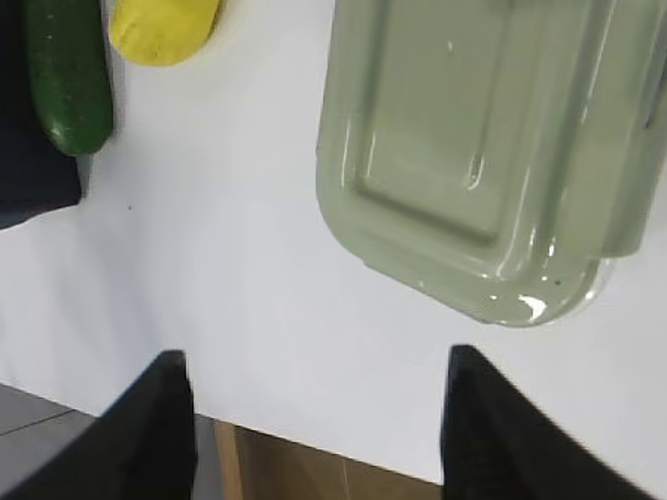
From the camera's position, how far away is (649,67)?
16.5 cm

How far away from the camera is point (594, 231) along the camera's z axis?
179mm

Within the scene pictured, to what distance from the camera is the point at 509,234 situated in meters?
0.191

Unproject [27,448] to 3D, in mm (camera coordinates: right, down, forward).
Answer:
(-554, 360, 1325)

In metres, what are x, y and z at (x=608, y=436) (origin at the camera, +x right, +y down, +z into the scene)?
(0.091, 0.062, 0.247)

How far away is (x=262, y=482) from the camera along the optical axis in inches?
67.97

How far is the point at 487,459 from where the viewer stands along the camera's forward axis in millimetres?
92

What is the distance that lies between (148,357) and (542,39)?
1.152ft

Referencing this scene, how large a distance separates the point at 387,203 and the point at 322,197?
2.9 cm

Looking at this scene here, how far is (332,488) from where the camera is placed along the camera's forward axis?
1539mm

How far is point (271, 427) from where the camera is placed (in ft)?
1.244

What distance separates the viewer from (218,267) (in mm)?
390

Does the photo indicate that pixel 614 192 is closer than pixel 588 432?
Yes

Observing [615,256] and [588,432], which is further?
[588,432]

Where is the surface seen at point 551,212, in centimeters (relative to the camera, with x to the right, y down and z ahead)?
(5.4, -0.9, 18.4)

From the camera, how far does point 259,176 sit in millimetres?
353

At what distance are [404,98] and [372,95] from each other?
0.040 ft

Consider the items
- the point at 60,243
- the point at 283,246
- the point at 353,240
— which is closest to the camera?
the point at 353,240

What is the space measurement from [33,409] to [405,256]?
50.24 inches

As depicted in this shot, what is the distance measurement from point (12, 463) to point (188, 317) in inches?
42.07

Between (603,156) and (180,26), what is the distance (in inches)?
8.85

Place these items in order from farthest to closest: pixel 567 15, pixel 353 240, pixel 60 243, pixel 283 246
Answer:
1. pixel 60 243
2. pixel 283 246
3. pixel 353 240
4. pixel 567 15

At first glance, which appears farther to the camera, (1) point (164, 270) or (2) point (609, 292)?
(1) point (164, 270)
